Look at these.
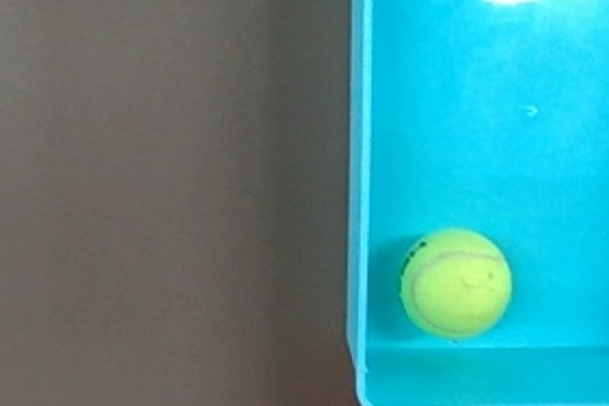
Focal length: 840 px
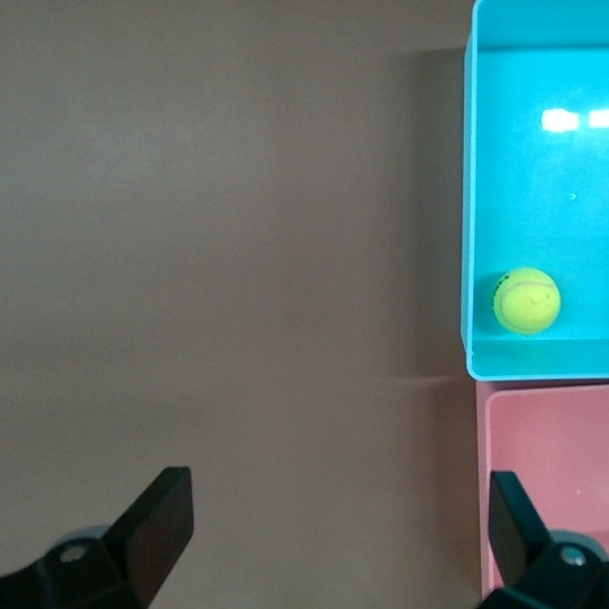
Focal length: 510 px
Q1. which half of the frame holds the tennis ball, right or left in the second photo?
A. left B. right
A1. B. right

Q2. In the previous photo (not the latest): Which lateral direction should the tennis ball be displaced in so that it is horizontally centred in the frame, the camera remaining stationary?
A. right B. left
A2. B. left

